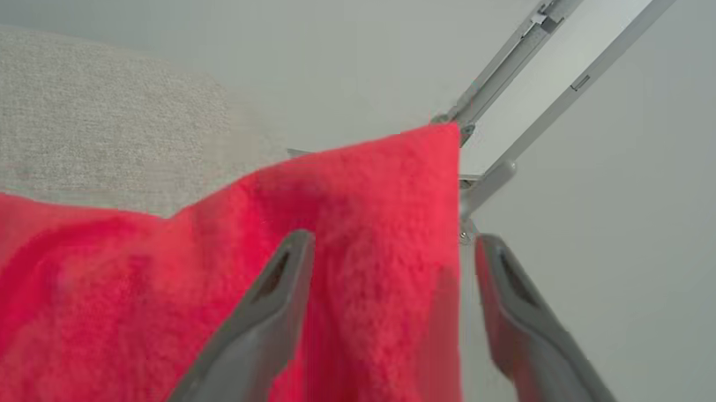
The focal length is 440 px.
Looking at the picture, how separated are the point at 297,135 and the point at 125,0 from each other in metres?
0.299

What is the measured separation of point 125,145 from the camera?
0.256 metres

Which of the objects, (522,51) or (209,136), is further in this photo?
(522,51)

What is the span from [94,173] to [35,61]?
103 mm

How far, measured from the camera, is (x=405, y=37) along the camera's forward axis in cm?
67.2

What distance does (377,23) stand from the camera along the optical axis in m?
0.639

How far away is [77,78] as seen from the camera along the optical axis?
28.2 cm

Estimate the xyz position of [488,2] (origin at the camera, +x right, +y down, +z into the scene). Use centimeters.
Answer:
(20.5, -31.5, 67.6)

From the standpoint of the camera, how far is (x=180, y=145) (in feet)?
0.920

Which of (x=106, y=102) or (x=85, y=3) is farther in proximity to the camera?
(x=85, y=3)

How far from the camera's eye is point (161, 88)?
0.317 metres

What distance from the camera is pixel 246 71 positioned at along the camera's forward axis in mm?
621

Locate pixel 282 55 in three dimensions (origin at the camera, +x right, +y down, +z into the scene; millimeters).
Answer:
(-105, -204, 625)

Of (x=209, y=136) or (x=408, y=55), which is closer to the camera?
(x=209, y=136)

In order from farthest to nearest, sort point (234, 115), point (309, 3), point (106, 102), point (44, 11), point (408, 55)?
point (408, 55), point (309, 3), point (44, 11), point (234, 115), point (106, 102)

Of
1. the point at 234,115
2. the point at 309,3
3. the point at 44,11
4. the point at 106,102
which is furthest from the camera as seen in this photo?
the point at 309,3

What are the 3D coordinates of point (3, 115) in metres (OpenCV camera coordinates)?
(-0.180, -0.044, 0.232)

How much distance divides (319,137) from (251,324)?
0.692 m

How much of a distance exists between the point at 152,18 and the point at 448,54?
0.440m

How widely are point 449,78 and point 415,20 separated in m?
0.146

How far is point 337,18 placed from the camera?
0.611m

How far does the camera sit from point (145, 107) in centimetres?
29.2

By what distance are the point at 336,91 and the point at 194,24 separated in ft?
0.736
